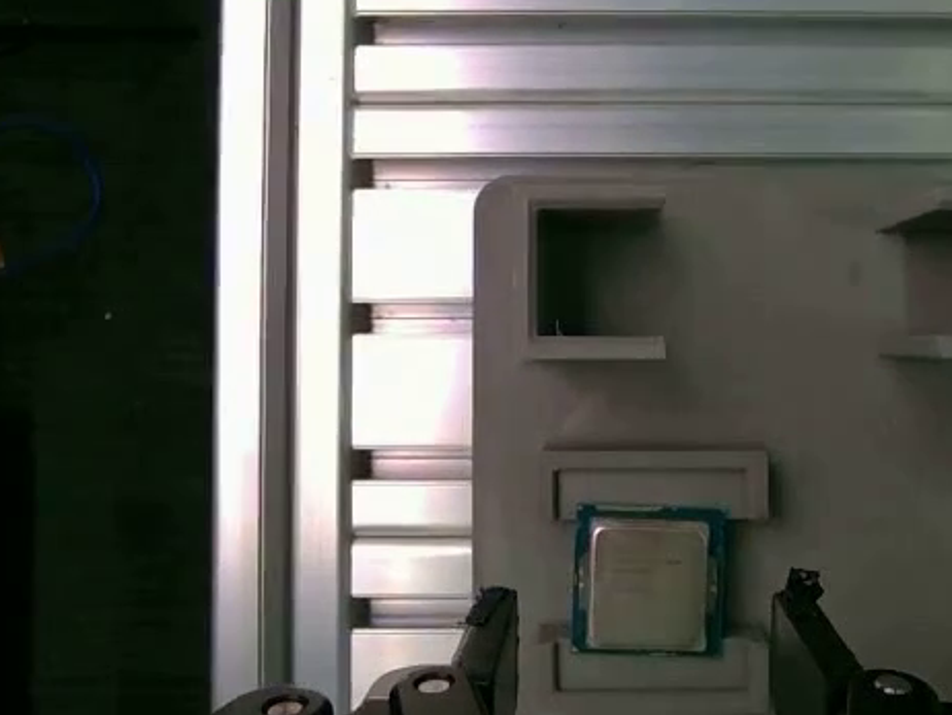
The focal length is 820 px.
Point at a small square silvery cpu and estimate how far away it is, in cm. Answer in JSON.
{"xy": [648, 580], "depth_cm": 20.1}
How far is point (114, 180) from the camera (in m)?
1.088
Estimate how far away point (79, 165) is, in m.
1.089
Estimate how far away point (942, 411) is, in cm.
21.7
